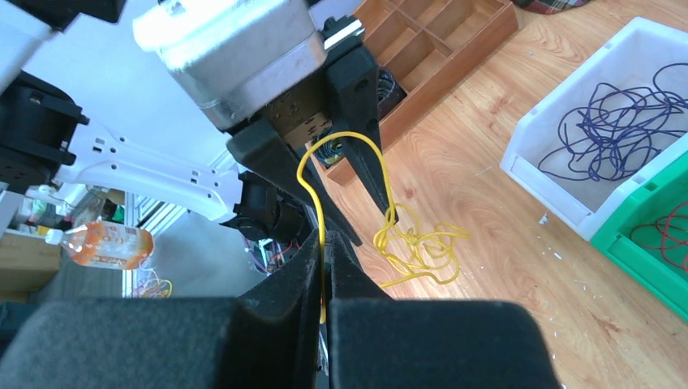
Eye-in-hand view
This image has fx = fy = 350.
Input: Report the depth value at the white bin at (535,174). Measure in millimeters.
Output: 367
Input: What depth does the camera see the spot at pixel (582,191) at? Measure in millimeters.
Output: 370
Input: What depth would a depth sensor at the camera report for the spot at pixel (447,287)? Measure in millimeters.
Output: 423
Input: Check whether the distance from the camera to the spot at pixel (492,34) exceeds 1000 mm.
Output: no
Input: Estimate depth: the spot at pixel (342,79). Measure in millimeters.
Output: 157
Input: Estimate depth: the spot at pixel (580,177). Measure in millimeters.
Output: 377
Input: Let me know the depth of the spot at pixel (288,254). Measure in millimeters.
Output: 593
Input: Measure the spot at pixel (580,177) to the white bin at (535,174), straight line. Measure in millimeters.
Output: 55
